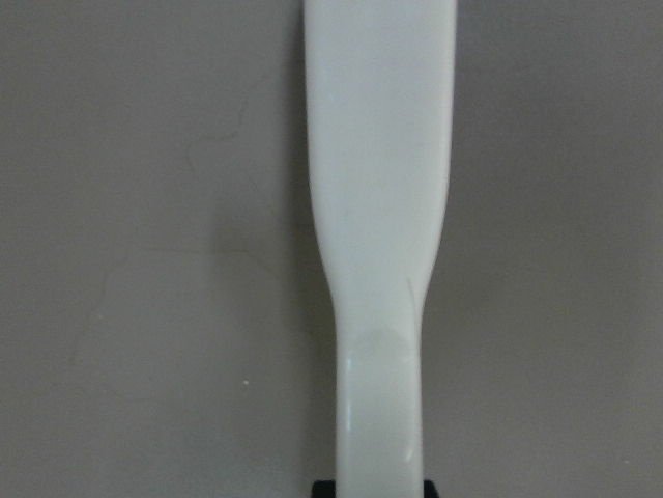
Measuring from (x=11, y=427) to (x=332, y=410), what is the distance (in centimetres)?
15.1

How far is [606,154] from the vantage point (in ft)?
0.65

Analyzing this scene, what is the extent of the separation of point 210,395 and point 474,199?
146 mm

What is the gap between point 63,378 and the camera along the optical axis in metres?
0.22

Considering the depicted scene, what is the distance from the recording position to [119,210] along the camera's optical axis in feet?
0.69

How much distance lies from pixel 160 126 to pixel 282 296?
3.52 inches

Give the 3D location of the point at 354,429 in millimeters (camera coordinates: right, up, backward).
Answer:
(7, -59, -155)

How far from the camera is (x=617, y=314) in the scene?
20.8cm

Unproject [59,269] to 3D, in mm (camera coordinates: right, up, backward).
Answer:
(-122, -10, -213)

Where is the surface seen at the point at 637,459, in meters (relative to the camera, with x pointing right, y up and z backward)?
(0.138, -0.096, -0.215)

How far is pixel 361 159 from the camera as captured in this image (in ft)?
0.53

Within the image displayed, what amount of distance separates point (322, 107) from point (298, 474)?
0.16 meters

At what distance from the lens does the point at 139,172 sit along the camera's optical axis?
20.7cm

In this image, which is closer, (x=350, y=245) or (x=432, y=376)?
(x=350, y=245)

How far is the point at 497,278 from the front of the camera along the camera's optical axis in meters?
0.21

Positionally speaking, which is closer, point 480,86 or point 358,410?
point 358,410

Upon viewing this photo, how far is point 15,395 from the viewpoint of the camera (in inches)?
8.72

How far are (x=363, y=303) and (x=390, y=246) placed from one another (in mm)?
21

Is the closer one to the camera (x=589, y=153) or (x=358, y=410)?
(x=358, y=410)

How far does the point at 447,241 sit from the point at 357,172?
6.4 cm

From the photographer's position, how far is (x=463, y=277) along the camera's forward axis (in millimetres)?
208
